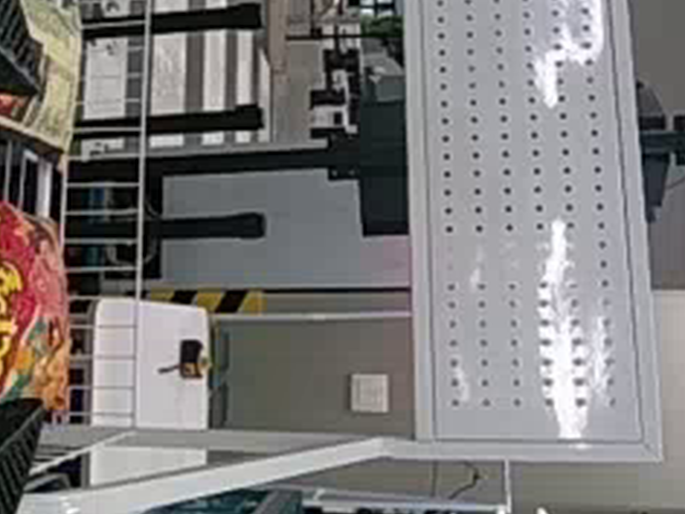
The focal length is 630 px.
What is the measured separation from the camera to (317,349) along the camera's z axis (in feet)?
6.941

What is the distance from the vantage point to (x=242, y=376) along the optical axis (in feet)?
6.968

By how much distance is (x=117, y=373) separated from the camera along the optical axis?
104.0cm

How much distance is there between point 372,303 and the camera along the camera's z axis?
219.3 cm

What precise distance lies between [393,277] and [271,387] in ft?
1.823

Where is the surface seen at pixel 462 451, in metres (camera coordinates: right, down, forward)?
(0.088, 0.144, 0.478)

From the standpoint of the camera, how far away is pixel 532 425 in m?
0.489

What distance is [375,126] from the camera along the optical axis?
1.539 m

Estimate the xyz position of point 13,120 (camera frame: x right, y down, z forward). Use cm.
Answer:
(-24.4, -10.1, 44.1)

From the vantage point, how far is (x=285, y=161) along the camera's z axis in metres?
1.510

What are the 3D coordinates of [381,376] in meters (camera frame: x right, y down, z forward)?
(0.122, 0.388, 2.079)

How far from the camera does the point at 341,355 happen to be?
2.106m

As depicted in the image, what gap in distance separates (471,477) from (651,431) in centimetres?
161.5

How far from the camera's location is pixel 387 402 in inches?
81.24

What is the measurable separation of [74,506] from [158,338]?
3.092ft

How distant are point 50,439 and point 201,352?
0.824 m

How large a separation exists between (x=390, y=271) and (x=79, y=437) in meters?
1.675

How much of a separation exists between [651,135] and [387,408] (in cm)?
112.4
